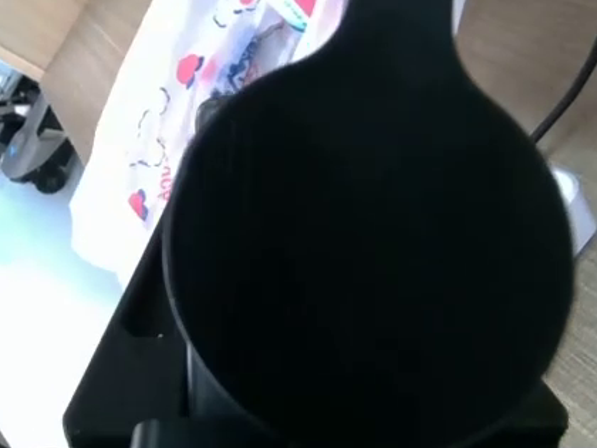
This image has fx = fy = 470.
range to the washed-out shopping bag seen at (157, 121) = 15 inches.
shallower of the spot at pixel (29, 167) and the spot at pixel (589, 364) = The spot at pixel (589, 364).
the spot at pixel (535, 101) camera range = 11 inches.
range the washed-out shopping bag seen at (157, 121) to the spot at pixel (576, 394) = 13 inches.
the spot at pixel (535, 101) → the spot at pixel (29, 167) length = 68 inches.
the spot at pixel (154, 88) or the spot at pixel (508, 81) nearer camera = The spot at pixel (508, 81).
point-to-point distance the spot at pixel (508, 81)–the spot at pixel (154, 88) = 10 inches.
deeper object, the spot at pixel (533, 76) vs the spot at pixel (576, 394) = The spot at pixel (533, 76).
